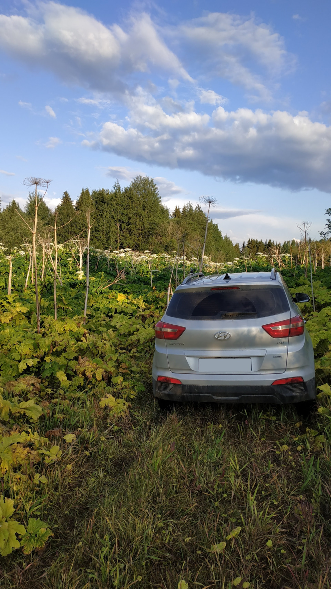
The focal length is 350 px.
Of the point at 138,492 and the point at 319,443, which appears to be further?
the point at 319,443

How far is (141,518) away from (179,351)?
136 centimetres

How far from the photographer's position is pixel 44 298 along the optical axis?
23.7 ft

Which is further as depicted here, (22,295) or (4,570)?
(22,295)

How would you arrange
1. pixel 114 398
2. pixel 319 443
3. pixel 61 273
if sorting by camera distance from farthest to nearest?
1. pixel 61 273
2. pixel 114 398
3. pixel 319 443

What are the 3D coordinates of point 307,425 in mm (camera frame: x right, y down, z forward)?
(1371, 1269, 3342)

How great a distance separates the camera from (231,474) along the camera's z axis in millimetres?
2547

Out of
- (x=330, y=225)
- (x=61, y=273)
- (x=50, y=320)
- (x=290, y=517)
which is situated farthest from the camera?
(x=330, y=225)

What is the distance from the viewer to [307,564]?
1.88 meters

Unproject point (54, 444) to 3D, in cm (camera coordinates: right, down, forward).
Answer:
(-97, 132, 305)

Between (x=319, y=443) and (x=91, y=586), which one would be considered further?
(x=319, y=443)

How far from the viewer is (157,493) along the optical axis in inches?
95.9

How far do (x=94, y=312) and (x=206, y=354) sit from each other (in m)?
3.98

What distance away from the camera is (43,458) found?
293 cm

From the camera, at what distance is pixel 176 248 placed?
27.4 meters

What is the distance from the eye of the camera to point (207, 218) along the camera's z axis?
747cm

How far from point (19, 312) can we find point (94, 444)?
3256 mm

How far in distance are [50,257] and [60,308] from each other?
143 cm

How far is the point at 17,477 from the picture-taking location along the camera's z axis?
246cm

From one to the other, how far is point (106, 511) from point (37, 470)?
0.83 metres

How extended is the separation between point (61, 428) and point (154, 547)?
1.62 metres

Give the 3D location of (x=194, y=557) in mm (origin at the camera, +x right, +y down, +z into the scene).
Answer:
(165, 1469, 1934)

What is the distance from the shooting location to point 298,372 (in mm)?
2941
